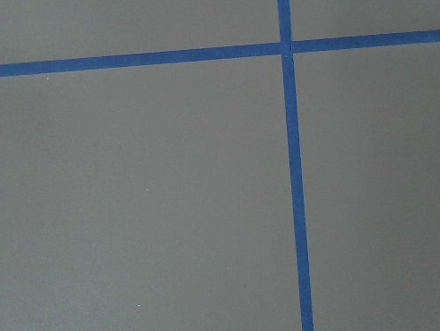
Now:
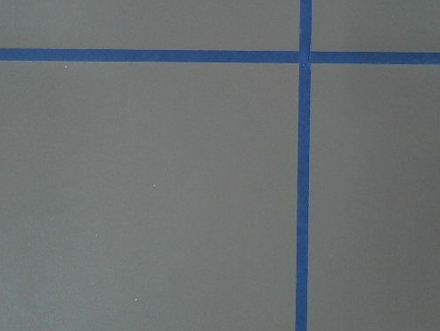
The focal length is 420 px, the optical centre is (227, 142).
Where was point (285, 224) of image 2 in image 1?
[281, 217]
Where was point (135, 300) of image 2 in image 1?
[138, 306]
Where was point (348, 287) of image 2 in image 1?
[350, 275]
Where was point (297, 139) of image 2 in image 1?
[286, 131]
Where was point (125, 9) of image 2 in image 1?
[101, 15]
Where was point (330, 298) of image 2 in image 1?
[334, 287]
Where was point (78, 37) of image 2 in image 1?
[58, 48]
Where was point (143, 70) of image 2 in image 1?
[126, 75]
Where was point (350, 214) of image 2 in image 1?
[346, 201]
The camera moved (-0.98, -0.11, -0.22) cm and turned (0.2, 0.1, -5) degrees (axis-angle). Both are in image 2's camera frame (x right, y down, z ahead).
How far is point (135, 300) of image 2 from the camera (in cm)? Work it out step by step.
Match in image 1: (138, 306)
Lens distortion: small
Corrected for the turn = (138, 306) rotated by (-0.2, -0.1, 5) degrees = (123, 299)
Shift in x = 123 − 135 = -12 px
Pixels from centre = 123 − 227 = -104 px
Depth = (focal length × move right − pixels from centre × move ahead) ÷ shift = (420 × (-0.98) − (-104) × (-0.22)) ÷ (-12) = (-411.6 − 22.88) ÷ (-12) = -434.48 ÷ (-12) = 36.2 cm
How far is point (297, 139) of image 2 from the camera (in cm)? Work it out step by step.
Match in image 1: (286, 131)
Lens distortion: small
Corrected for the turn = (286, 131) rotated by (-0.2, -0.1, 5) degrees = (286, 138)
Shift in x = 286 − 297 = -11 px
Pixels from centre = 286 − 227 = 59 px
Depth = (focal length × move right − pixels from centre × move ahead) ÷ shift = (420 × (-0.98) − 59 × (-0.22)) ÷ (-11) = (-411.6 − (-12.98)) ÷ (-11) = -398.62 ÷ (-11) = 36.2 cm
